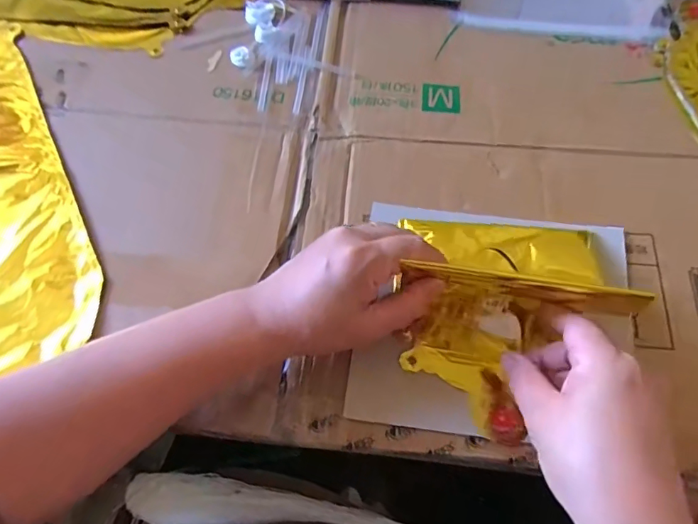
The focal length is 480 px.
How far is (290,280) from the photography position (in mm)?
288

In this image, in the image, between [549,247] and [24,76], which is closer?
[549,247]

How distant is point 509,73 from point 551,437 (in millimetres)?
328

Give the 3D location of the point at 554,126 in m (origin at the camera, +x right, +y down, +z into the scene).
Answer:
(0.176, -0.116, 0.408)

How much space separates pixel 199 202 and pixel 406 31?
0.868ft

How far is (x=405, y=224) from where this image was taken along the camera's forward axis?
37.2 centimetres

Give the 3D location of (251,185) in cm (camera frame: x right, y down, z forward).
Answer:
(-7.9, -6.2, 39.3)

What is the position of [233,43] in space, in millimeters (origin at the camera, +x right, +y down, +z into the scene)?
(-111, -210, 467)

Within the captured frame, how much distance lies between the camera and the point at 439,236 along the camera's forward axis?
1.176 feet

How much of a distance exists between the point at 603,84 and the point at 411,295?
299 mm

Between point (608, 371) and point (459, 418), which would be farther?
point (459, 418)

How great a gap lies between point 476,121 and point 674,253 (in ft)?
0.611

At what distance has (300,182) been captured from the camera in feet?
1.300

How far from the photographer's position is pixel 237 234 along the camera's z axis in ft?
1.234

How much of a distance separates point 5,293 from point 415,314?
11.68 inches

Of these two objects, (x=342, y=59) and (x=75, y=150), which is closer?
(x=75, y=150)

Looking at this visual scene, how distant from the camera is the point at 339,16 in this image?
1.592 ft

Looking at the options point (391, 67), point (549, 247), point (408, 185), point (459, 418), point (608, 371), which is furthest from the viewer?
point (391, 67)

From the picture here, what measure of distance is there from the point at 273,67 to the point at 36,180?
0.731 feet

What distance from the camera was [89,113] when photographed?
431mm

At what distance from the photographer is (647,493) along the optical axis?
216mm

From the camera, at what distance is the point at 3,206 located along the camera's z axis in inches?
15.25

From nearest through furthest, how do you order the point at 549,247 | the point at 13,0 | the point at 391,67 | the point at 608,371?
the point at 608,371
the point at 549,247
the point at 391,67
the point at 13,0
